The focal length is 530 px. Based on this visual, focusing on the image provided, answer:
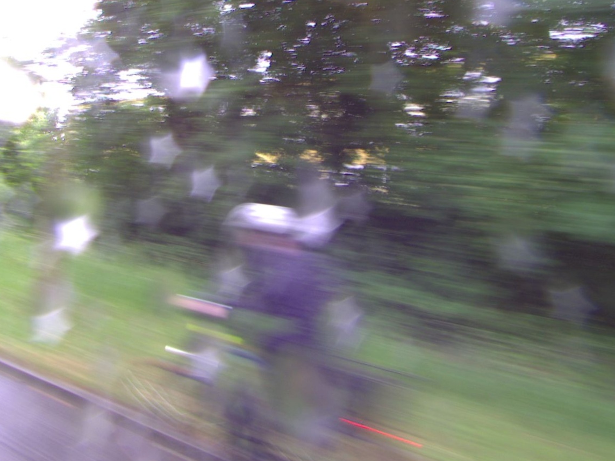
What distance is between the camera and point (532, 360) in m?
7.45

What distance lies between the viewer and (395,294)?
26.4 feet

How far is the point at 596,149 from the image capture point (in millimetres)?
6603

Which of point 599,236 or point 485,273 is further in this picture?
point 485,273

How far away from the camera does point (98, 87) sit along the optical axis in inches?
404

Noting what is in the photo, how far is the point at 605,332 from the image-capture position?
7578mm

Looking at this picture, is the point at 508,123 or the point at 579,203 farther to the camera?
the point at 508,123

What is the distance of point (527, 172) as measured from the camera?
26.1 ft

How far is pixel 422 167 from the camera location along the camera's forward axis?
8.11 m

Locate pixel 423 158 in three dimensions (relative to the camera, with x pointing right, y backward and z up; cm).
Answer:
(175, -843, 106)

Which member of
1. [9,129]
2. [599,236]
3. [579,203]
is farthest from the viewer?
[9,129]

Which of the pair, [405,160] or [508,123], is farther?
[508,123]

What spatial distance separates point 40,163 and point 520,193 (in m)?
11.6

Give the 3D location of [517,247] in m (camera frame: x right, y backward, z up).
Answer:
(2.68, -7.28, -0.21)

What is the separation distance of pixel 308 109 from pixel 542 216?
4.74 m

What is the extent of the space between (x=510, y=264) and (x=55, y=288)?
255 inches

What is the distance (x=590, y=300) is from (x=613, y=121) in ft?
8.43

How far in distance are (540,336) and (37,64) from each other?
12.0m

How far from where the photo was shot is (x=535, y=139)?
27.1 ft

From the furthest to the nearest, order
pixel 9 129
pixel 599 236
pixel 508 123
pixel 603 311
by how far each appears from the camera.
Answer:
pixel 9 129, pixel 508 123, pixel 603 311, pixel 599 236

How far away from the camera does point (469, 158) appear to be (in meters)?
7.99

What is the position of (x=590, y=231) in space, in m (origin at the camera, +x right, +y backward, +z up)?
(3.00, -6.14, -0.01)

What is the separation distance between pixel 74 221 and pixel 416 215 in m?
8.07
